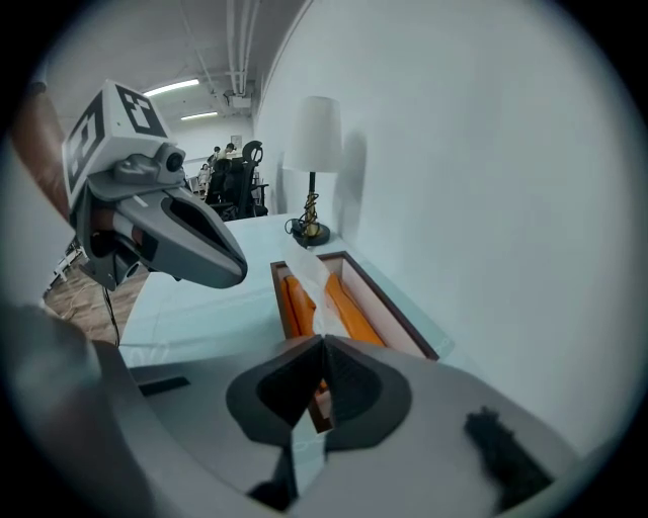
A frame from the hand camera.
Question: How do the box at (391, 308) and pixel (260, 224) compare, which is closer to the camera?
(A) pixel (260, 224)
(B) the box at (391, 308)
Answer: B

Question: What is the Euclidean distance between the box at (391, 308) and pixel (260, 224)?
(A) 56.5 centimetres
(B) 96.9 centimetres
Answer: A

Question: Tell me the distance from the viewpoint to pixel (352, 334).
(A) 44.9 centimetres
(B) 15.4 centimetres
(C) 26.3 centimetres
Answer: B

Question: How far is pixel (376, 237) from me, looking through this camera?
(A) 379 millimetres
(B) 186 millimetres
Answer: A

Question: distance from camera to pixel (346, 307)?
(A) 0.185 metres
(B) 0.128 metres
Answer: A

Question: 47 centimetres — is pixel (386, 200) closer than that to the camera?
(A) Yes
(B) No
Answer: A

